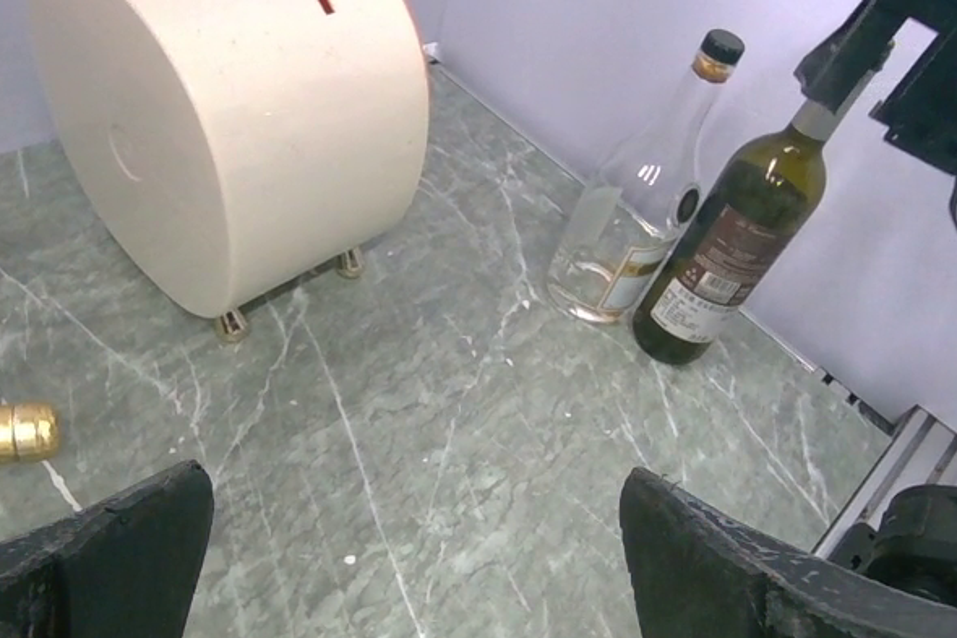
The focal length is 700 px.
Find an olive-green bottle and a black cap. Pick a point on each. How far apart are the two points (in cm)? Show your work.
Olive-green bottle: at (761, 202), depth ≈ 49.9 cm
Black cap: at (724, 47), depth ≈ 47.7 cm
Difference across the image ≈ 10.6 cm
Depth difference = 49.9 − 47.7 = 2.2 cm
Total distance = √(difference across the image² + depth difference²) = √(10.6² + 2.2²) = 10.8 cm
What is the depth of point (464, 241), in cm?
68.2
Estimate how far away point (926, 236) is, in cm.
61.7
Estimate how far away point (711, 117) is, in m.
0.70
